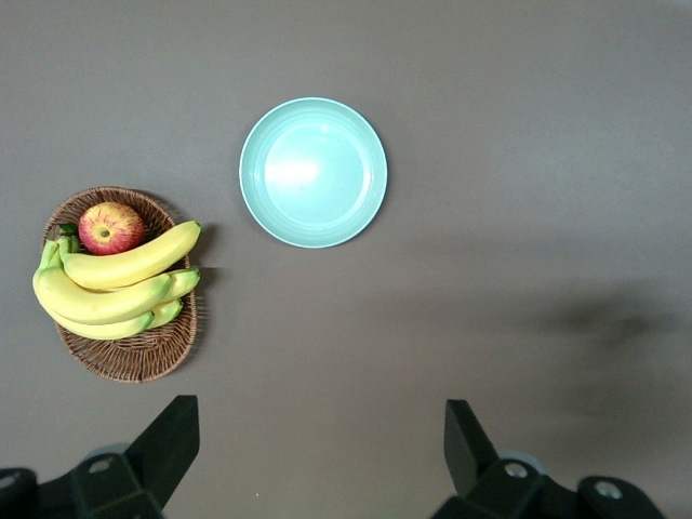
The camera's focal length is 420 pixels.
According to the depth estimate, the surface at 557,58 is 22.0 in from the camera.
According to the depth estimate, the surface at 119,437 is 25.7 in from the camera.
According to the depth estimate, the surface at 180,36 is 21.9 in from the camera.
